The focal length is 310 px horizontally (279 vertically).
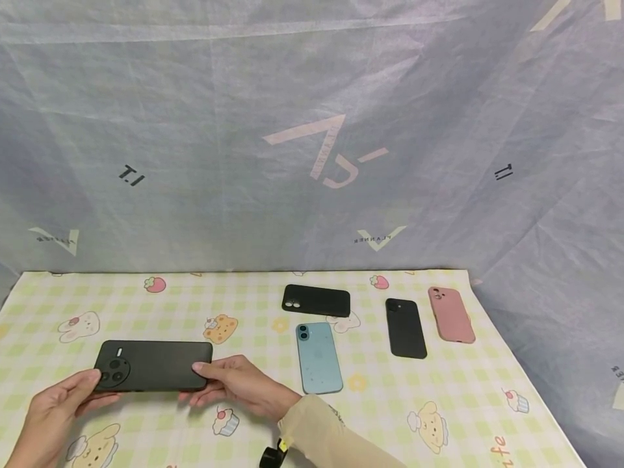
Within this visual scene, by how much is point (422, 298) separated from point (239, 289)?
42.4 cm

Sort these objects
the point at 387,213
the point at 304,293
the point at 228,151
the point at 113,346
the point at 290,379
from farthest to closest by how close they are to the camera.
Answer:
the point at 304,293 > the point at 387,213 > the point at 290,379 > the point at 113,346 > the point at 228,151

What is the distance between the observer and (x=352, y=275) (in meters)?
0.76

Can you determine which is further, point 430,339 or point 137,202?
point 430,339

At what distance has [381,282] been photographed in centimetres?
74.7

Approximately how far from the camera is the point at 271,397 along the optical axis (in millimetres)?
438

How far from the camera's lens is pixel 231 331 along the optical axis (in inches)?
24.18

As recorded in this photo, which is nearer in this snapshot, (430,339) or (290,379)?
(290,379)

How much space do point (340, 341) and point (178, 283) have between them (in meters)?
0.38

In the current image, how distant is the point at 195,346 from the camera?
50.3cm

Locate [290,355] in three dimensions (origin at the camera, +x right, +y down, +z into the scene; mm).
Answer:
(-42, 255, 583)

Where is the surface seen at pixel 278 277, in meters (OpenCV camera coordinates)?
(-0.078, 0.113, 0.720)

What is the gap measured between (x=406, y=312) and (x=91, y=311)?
653 millimetres

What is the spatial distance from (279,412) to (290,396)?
0.086 ft

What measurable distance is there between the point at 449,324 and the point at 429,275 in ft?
0.49

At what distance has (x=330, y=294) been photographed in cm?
70.0

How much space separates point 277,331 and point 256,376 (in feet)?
0.53

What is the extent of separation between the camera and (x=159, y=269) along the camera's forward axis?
68.1 centimetres

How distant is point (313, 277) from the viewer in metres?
0.73

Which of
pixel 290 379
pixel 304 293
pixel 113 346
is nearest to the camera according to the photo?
pixel 113 346

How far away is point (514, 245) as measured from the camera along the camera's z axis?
64.9cm

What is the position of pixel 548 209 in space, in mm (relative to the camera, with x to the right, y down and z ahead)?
(437, -51, 567)

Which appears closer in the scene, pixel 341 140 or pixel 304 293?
pixel 341 140
